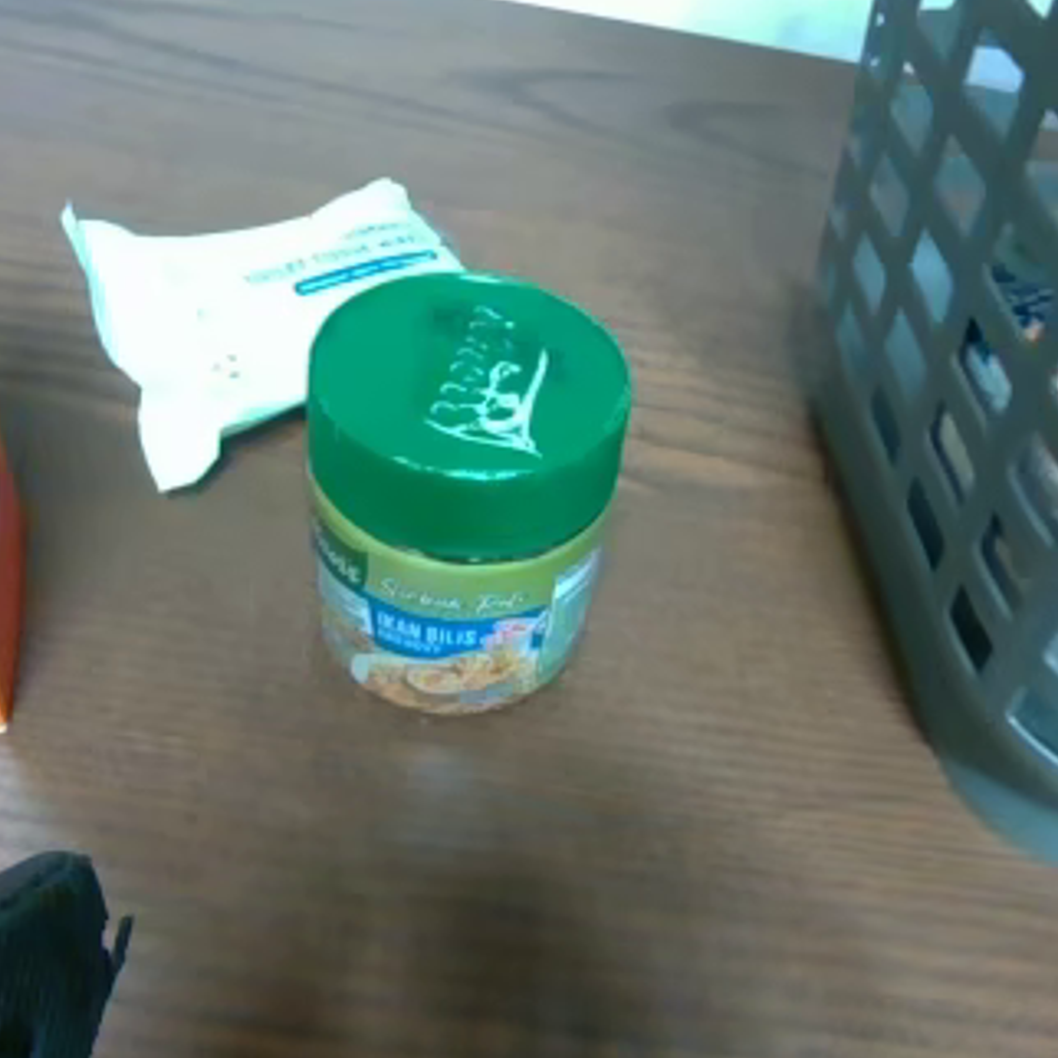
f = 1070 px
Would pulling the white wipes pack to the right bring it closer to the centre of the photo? Yes
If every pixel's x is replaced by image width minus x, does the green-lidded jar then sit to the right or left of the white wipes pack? Left
